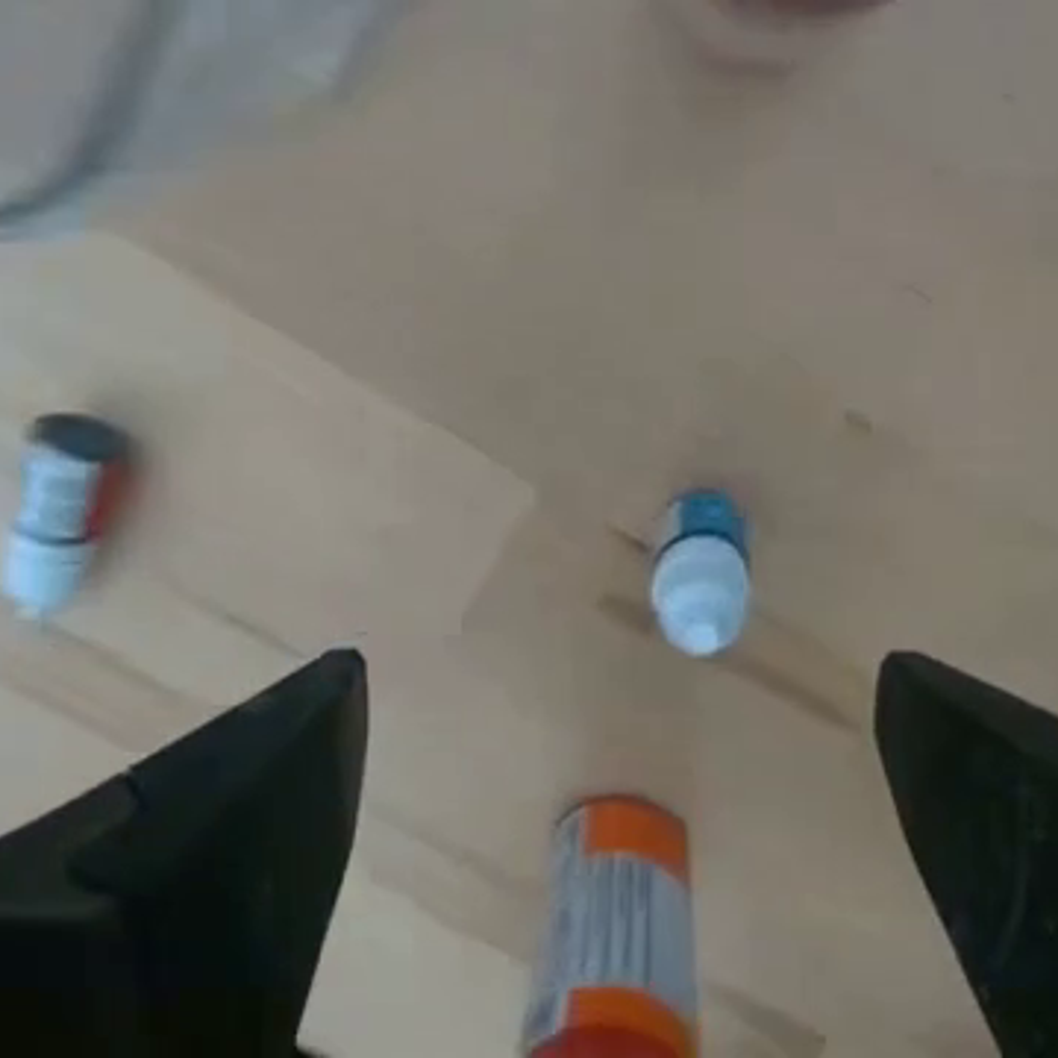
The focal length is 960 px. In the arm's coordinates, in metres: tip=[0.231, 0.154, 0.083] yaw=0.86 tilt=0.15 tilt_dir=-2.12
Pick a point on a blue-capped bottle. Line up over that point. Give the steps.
Blue-capped bottle: pixel (697, 571)
Where the gripper would land: (673, 445)
Offset right in the picture ~ 0.007 m
Offset up in the picture ~ -0.015 m
Picture right, in the arm's axes = (cos(yaw), sin(yaw)) = (cos(0.86), sin(0.86)) = (0.652, 0.758)
Picture up, in the arm's axes = (-sin(yaw), cos(yaw)) = (-0.758, 0.652)
Move = offset right * picture right + offset up * picture up = 0.007 * (0.652, 0.758) + (-0.015) * (-0.758, 0.652) = (0.016, -0.004) m
Target = tip + move = (0.231, 0.154) + (0.016, -0.004) = (0.247, 0.150) m
Distance to move = sqrt(0.016**2 + (-0.004)**2) = 0.016 m
Already lined up (within 0.02 m)? 0.016 < 0.02, so yes
